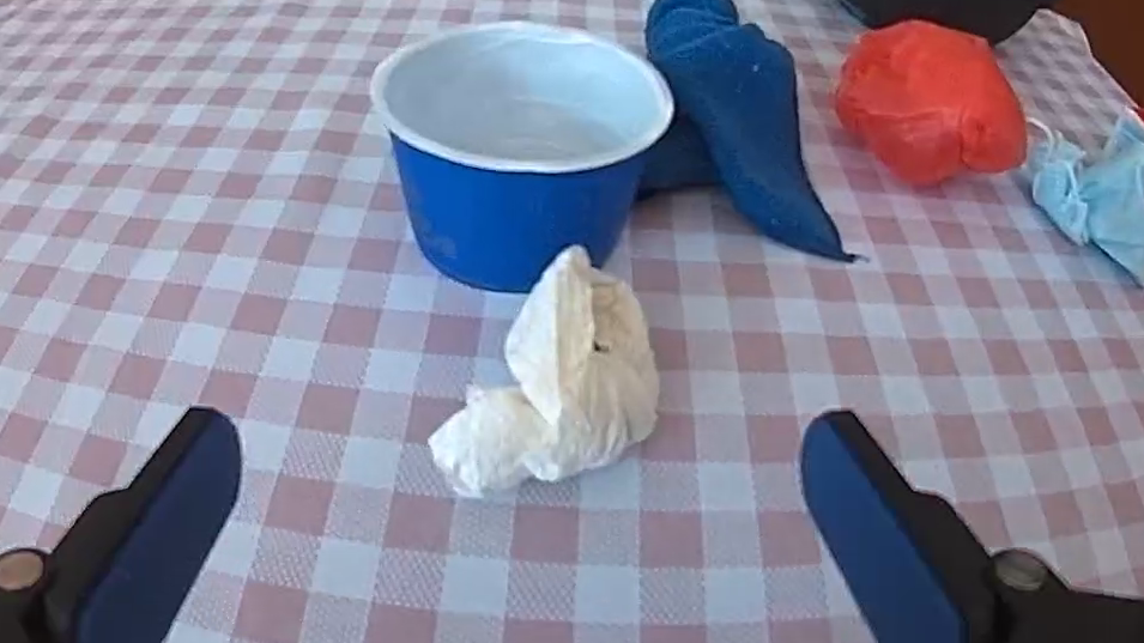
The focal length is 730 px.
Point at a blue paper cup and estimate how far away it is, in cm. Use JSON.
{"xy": [524, 135], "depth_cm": 24.4}
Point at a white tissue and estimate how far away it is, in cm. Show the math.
Position in the image: (583, 400)
Endpoints: (508, 362), (630, 446)
Size in the image = √((630 - 508)² + (446 - 362)²) = 148 px
Real size ≈ 3.3 cm
Depth = focal length × real size / size in the image = 730 × 3.3 / 148 = 16.3 cm
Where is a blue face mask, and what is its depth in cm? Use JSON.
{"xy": [1096, 200], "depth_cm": 21.6}
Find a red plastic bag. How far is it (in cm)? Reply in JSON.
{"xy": [924, 92], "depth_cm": 22.7}
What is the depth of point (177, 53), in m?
0.33
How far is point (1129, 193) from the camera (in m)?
0.20
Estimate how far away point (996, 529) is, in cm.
14.8
